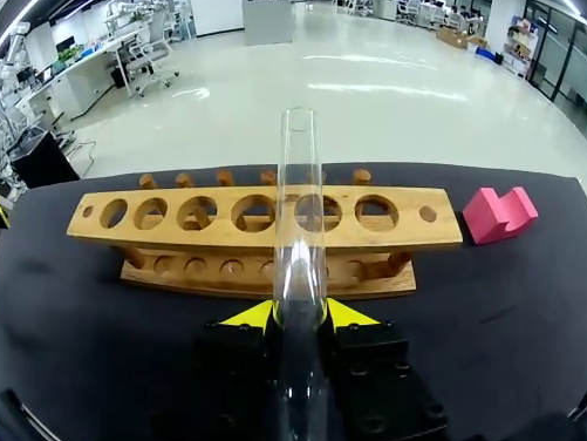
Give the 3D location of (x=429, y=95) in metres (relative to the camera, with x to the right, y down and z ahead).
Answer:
(1.360, -1.259, 1.995)

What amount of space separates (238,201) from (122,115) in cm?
275.5

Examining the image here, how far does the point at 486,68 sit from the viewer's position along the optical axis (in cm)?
286.0

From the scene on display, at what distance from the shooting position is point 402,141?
155.4cm

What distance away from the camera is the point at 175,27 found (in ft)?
10.49

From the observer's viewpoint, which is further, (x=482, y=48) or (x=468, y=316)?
(x=482, y=48)

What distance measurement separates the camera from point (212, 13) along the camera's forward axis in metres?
3.14

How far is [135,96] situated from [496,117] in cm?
410.6

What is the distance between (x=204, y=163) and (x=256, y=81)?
3.925ft

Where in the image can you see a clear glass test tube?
(298, 232)

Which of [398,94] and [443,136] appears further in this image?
[398,94]

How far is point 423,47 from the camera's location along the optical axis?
9.960 ft

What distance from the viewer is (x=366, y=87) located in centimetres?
201.9

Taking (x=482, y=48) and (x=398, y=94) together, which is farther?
(x=482, y=48)

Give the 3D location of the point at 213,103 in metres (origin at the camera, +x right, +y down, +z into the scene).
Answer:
(-0.697, -0.993, 1.886)

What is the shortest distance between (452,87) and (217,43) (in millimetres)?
3502

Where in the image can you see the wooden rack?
(264,232)

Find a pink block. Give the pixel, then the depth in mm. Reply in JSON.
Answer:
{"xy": [497, 211], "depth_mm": 167}

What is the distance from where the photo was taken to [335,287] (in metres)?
0.17

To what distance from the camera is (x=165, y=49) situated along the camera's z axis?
2.01 m
